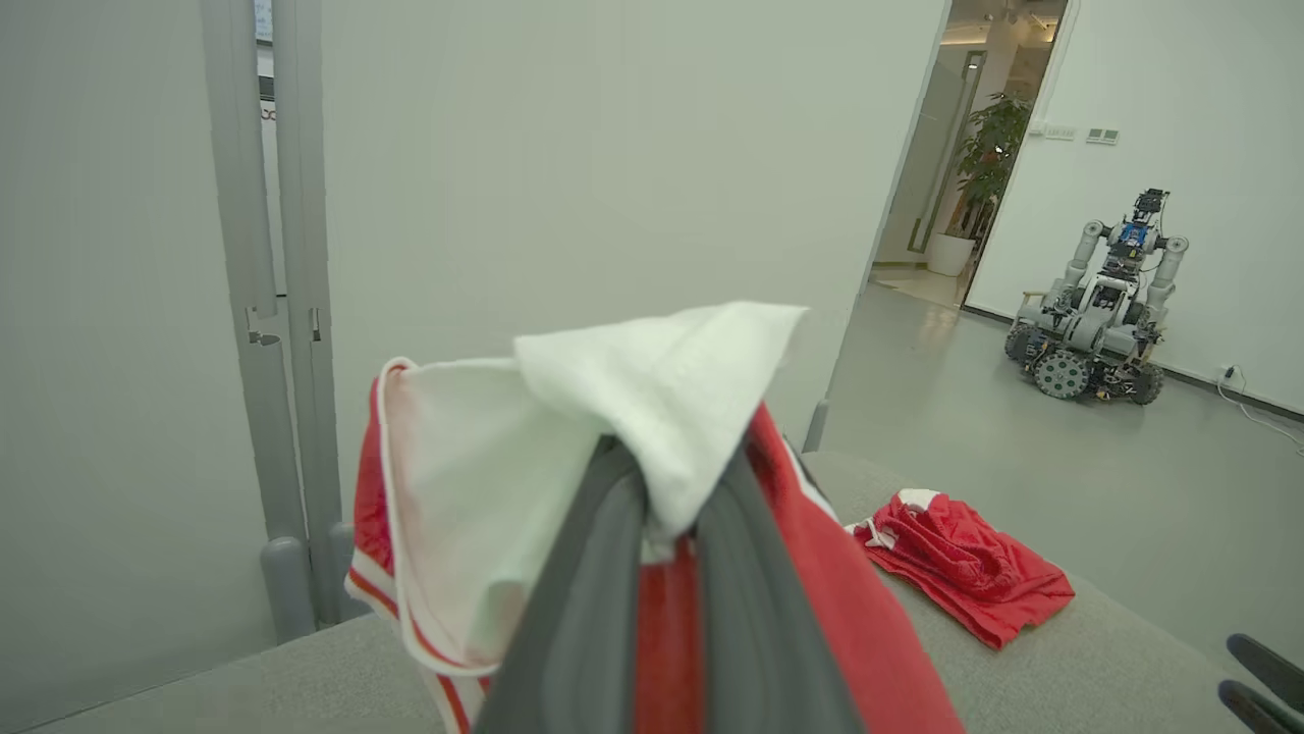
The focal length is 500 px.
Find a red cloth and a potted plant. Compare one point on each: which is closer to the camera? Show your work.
Red cloth: at (971, 567), depth ≈ 42.2 cm
Potted plant: at (989, 149), depth ≈ 387.5 cm
Compare the depths: 42.2 < 387.5
Closer: red cloth
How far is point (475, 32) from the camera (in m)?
0.479
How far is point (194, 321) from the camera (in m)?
0.431
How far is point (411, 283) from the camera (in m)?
0.532
